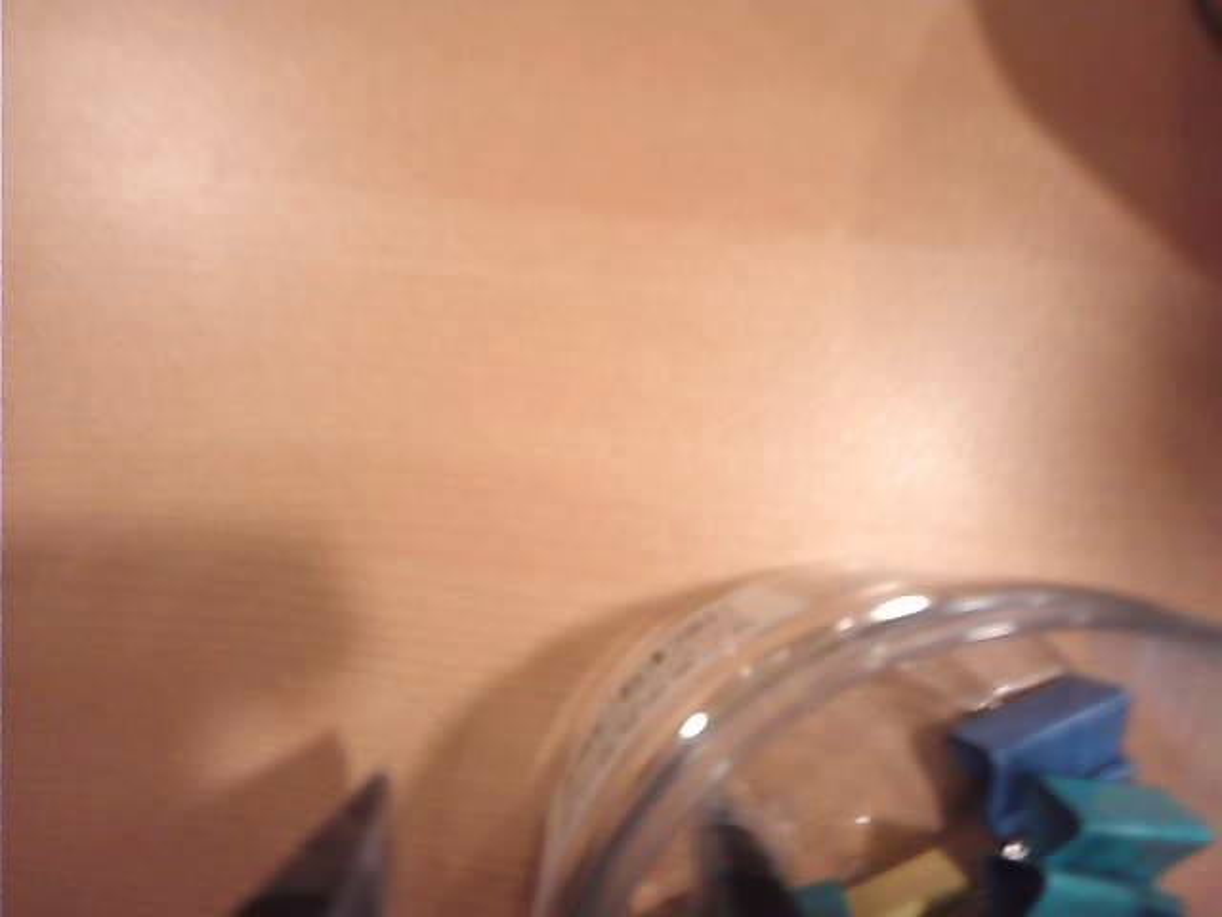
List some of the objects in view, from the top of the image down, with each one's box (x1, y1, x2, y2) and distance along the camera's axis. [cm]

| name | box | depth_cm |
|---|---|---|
| clear plastic container | [533, 571, 1222, 917] | 14.3 |
| blue binder clip | [951, 676, 1132, 837] | 13.6 |
| teal binder clip | [1023, 776, 1214, 883] | 12.5 |

